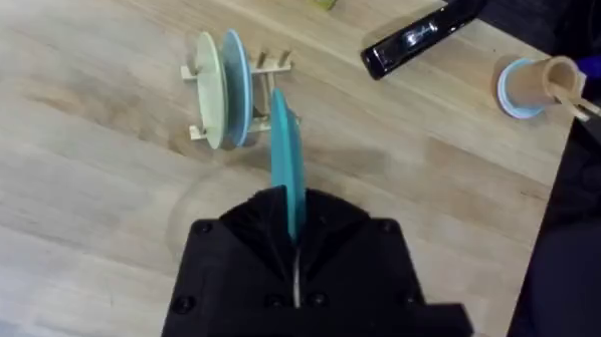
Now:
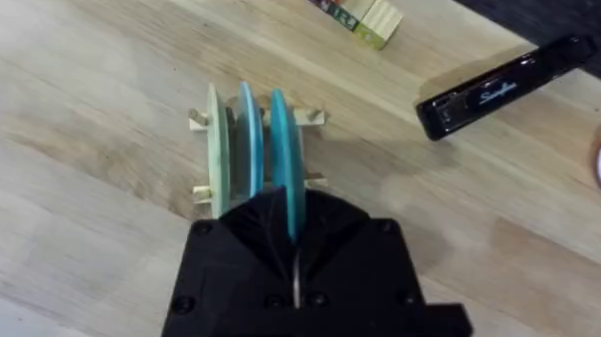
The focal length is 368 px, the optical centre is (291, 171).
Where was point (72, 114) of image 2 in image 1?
[78, 73]
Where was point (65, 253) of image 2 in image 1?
[83, 191]
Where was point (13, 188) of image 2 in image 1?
[31, 139]
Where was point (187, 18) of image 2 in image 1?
out of view
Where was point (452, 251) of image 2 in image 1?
[398, 166]
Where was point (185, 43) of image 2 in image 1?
[170, 10]
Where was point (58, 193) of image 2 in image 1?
[72, 140]
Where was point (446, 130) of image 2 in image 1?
[385, 71]
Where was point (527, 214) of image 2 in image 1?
[450, 133]
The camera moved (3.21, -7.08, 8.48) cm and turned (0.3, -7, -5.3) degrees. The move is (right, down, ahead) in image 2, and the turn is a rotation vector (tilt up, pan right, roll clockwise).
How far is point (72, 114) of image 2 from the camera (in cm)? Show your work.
In image 1: (78, 73)
Lens distortion: small
Without the rotation = (78, 73) rotated by (-0.3, 7, 5.3) degrees = (144, 65)
Parallax in x = 144 − 72 = 72 px
Pixels from centre = 144 − 291 = -147 px
Depth = (focal length × move right − pixels from centre × move ahead) ÷ parallax = (368 × 3.21 − (-147) × 8.48) ÷ 72 = (1181.28 − (-1246.56)) ÷ 72 = 2427.84 ÷ 72 = 33.7 cm
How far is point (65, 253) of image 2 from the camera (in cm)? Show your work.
In image 1: (83, 191)
Lens distortion: small
Without the rotation = (83, 191) rotated by (-0.3, 7, 5.3) degrees = (138, 176)
Parallax in y = 176 − 253 = -77 px
Pixels from centre = 176 − 171 = 5 px
Depth = (focal length × move down − pixels from centre × move ahead) ÷ parallax = (368 × (-7.08) − 5 × 8.48) ÷ (-77) = (-2605.44 − 42.4) ÷ (-77) = -2647.84 ÷ (-77) = 34.4 cm
